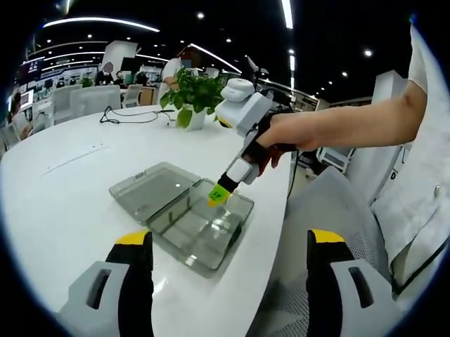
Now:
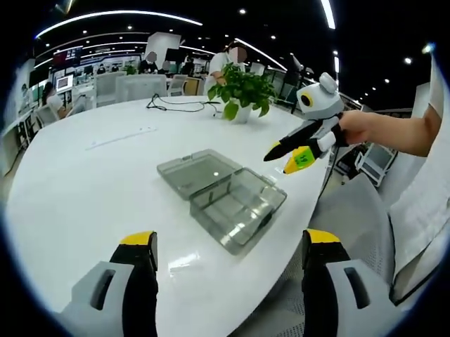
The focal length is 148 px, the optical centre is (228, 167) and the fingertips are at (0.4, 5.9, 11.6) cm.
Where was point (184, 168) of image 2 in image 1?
[139, 187]
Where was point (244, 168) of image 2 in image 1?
[202, 179]
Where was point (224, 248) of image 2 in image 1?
[195, 272]
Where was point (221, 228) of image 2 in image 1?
[186, 254]
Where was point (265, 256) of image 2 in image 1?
[243, 273]
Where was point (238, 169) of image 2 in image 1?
[195, 181]
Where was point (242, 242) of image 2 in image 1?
[214, 266]
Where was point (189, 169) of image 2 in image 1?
[144, 188]
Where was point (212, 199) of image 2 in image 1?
[173, 218]
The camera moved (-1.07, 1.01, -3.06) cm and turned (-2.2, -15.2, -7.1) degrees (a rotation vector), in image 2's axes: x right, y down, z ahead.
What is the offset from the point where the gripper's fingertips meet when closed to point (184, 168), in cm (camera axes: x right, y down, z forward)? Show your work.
Same point in image 1: (139, 187)
Lens distortion: too large to triangulate
Estimated depth ≈ 31.7 cm
Right of the camera ≈ -9.6 cm
Down from the camera ≈ 0.2 cm
Offset = (right, down, depth) - fingertips = (-9.6, 0.2, 31.7) - (0.4, 5.9, 11.6) = (-10.0, -5.7, 20.1) cm
If I closed now, would that point be between the fingertips? no
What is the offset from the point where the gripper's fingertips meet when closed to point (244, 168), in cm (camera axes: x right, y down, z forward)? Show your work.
Same point in image 1: (202, 179)
Lens distortion: small
Corrected for the turn = (202, 179) rotated by (2.2, 15.2, 7.1) degrees = (241, 172)
Disparity in y = 172 - 168 = 4 px, too small to triangulate
Estimated depth ≈ 33.4 cm
Right of the camera = (x - centre x) · depth / focal length = (244 - 228) · 33.4 / 148 = 3.6 cm
Down from the camera = (y - centre y) · depth / focal length = (168 - 167) · 33.4 / 148 = 0.2 cm
Offset = (right, down, depth) - fingertips = (3.6, 0.2, 33.4) - (0.4, 5.9, 11.6) = (3.2, -5.7, 21.8) cm
If I closed now, would that point be between the fingertips? no
